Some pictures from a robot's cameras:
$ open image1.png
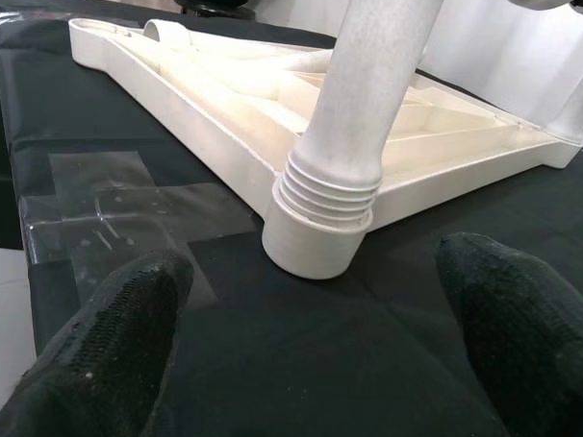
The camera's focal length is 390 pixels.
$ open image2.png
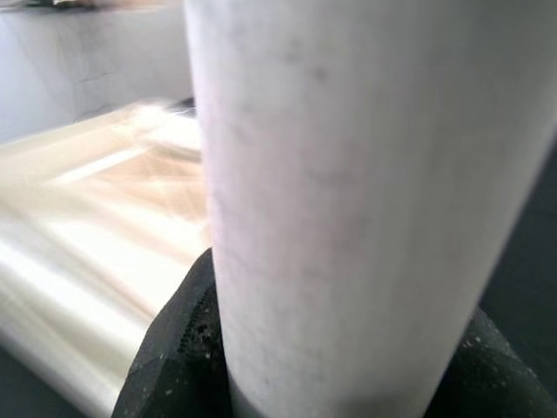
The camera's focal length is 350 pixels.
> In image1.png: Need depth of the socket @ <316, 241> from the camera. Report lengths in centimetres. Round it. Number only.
20
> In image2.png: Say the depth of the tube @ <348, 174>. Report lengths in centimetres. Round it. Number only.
4
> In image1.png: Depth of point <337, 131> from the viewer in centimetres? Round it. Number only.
17
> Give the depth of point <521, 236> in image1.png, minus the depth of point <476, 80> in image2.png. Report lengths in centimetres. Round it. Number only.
29
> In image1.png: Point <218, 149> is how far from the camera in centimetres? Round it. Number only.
27
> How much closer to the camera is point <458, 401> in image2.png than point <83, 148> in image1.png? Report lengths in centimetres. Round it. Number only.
21
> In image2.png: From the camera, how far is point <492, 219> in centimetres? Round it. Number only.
5
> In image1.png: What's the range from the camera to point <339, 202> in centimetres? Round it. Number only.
19
